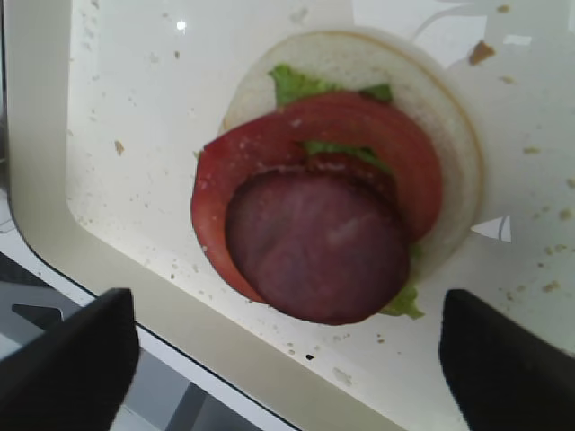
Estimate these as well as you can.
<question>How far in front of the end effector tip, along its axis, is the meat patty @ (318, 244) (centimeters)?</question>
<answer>About 2 cm</answer>
